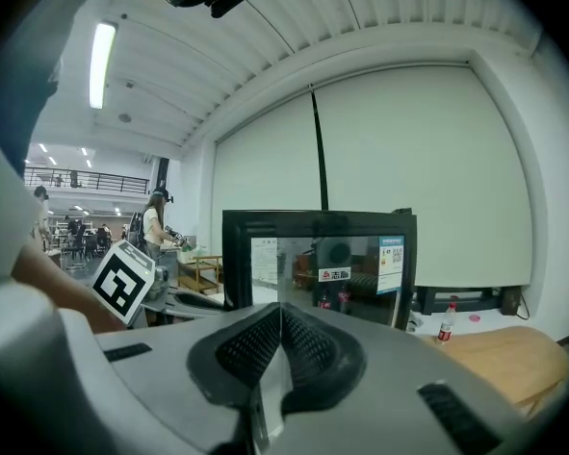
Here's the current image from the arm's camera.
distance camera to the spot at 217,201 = 198.6 centimetres
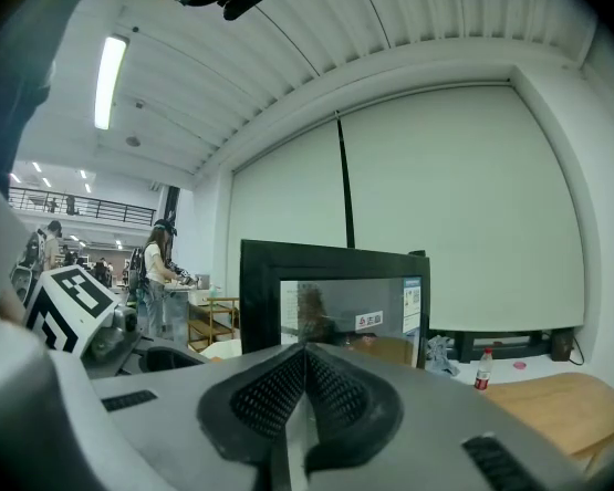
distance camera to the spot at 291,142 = 175.2 centimetres
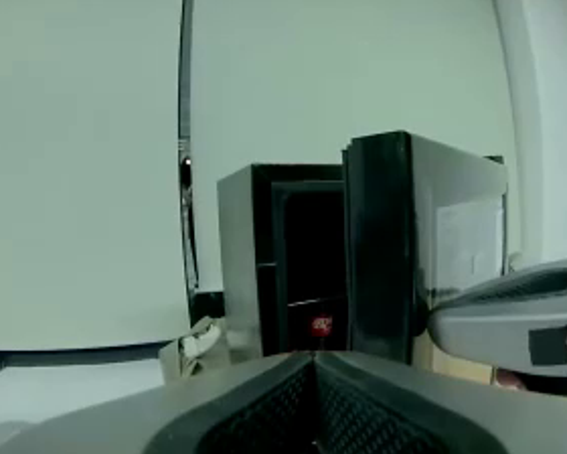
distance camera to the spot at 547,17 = 129.2 centimetres
